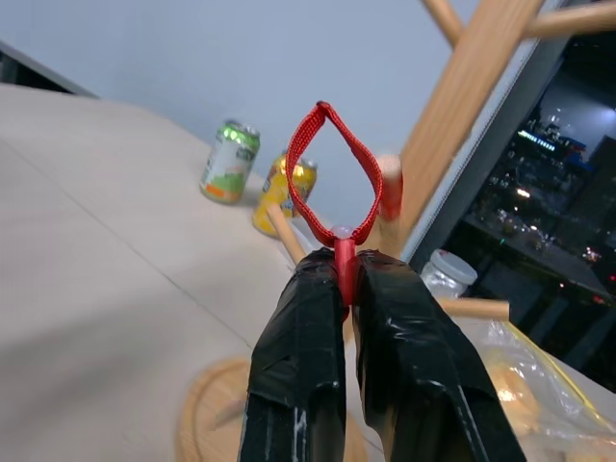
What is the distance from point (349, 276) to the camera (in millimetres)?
89

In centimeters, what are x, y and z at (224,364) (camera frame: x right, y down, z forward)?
(-5.7, 9.8, 27.8)

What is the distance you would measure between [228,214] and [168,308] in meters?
0.258

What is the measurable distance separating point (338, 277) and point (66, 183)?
1.491 ft

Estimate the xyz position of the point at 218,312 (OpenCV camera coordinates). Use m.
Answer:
(-0.077, 0.074, 0.345)

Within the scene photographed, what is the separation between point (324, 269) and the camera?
8.4 cm

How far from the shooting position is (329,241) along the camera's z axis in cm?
10.1

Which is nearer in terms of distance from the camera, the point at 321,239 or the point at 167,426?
the point at 321,239

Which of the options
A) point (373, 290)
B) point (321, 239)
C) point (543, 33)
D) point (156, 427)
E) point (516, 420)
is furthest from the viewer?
point (516, 420)

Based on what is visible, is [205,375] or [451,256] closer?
[205,375]

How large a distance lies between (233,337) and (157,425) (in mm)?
103

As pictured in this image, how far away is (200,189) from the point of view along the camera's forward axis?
57.6 cm

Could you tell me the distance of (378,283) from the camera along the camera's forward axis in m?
0.074

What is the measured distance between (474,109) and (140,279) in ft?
1.002

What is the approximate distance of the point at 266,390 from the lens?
0.058 meters

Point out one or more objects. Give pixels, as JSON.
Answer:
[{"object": "red keychain", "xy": [331, 174]}]

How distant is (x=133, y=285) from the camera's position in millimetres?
333

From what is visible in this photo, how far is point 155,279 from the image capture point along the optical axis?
353 millimetres
